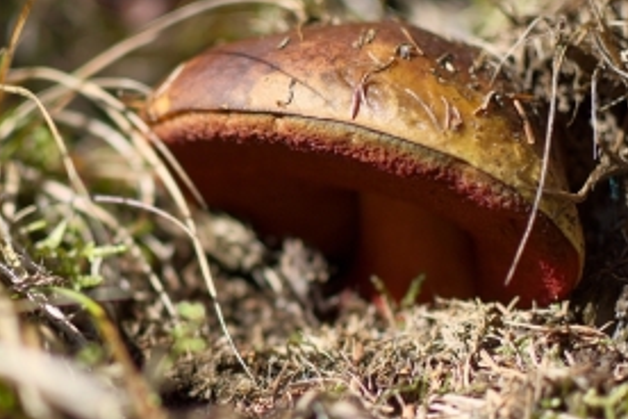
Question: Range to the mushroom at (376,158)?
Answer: Approximately 24.8 cm.

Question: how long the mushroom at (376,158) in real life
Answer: I'd put the mushroom at (376,158) at 9.5 cm.

